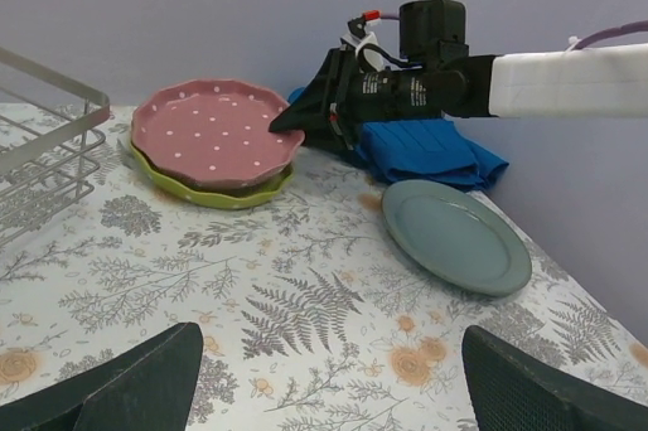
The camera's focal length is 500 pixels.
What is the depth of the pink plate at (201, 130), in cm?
57.3
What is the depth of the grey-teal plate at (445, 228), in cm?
64.3
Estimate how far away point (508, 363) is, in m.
0.11
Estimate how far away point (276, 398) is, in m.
0.41
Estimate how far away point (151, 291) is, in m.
0.44
